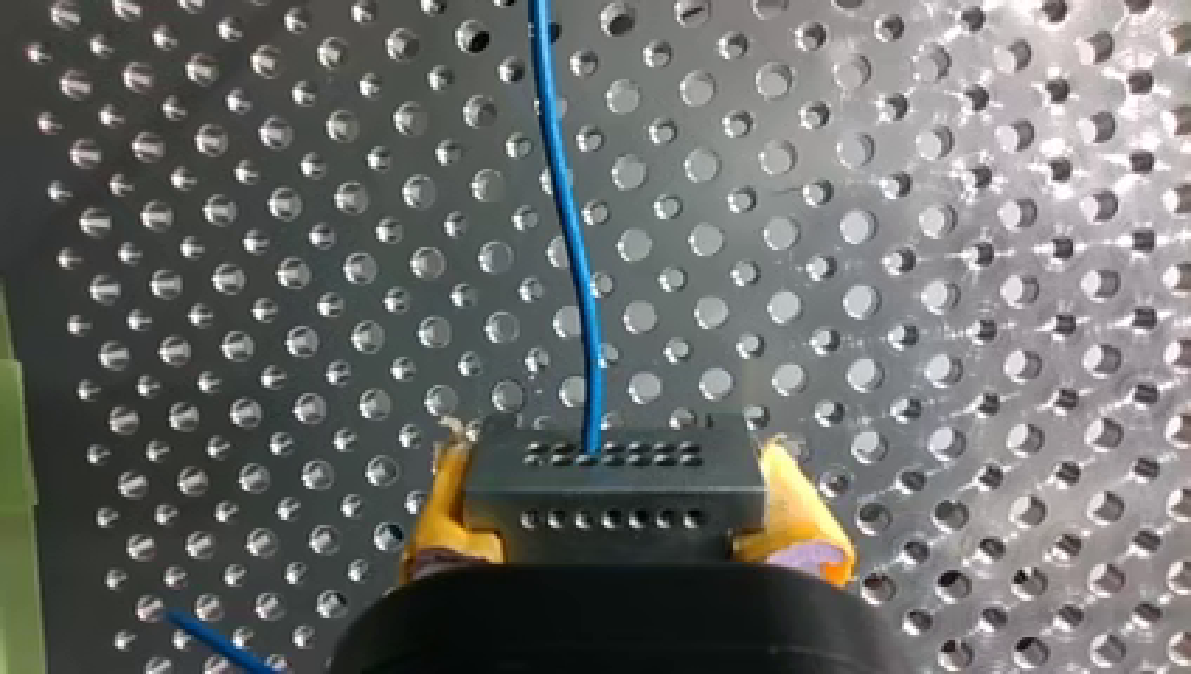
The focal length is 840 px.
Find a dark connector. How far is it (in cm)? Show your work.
Pixel: (619, 490)
Edges: (464, 497), (761, 486)
Size in pixels = √((761 − 464)² + (497 − 486)²) = 297 px
Real size ≈ 4.1 cm
Depth = focal length × real size / size in pixels = 840 × 4.1 / 297 = 11.6 cm
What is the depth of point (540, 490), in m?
0.12
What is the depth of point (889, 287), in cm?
22.9
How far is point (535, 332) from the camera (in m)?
0.24
